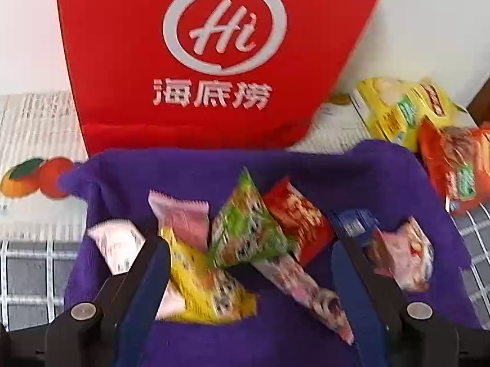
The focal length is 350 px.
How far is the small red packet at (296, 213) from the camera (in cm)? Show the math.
Actual size ≈ 7.6 cm
Endpoints: (278, 182), (320, 252)
Apparent size = √((320 − 278)² + (252 − 182)²) = 82 px
Depth = focal length × actual size / apparent size = 350 × 7.6 / 82 = 32.4 cm
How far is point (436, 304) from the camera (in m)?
0.285
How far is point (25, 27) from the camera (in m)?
0.284
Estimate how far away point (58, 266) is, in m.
0.239
